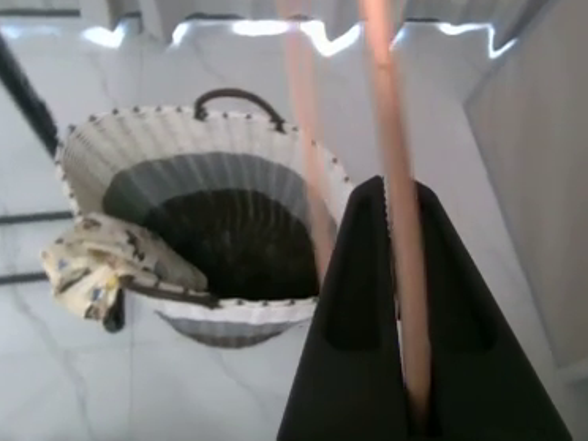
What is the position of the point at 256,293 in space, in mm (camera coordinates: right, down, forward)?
(-82, 164, 1178)

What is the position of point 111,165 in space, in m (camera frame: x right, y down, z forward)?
(-0.322, -0.099, 0.943)

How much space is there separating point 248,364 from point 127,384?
0.254 metres

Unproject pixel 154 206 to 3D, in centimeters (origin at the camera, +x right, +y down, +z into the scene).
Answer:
(-28.8, -3.0, 109.9)

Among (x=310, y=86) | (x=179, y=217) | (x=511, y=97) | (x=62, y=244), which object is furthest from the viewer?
(x=310, y=86)

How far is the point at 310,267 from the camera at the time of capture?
113.0 cm

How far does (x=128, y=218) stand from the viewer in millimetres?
1050

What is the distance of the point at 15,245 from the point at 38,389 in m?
0.329

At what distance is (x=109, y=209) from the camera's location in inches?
37.91

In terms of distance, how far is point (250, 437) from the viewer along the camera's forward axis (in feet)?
3.594

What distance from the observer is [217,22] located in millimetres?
1517

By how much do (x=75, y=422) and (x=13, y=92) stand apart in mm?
694

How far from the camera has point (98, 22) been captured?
143.6 cm

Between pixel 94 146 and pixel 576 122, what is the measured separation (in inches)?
38.92

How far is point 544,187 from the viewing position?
3.889ft

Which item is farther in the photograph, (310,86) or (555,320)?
(310,86)

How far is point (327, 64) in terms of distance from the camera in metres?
1.507

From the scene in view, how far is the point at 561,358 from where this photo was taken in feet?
3.826

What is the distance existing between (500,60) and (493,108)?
0.433 feet

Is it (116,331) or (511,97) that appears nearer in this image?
(116,331)

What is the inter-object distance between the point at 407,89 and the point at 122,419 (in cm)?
111.3

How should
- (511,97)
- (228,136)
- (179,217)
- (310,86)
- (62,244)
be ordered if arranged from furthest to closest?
(310,86), (511,97), (179,217), (228,136), (62,244)

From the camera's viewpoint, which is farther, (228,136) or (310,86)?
(310,86)
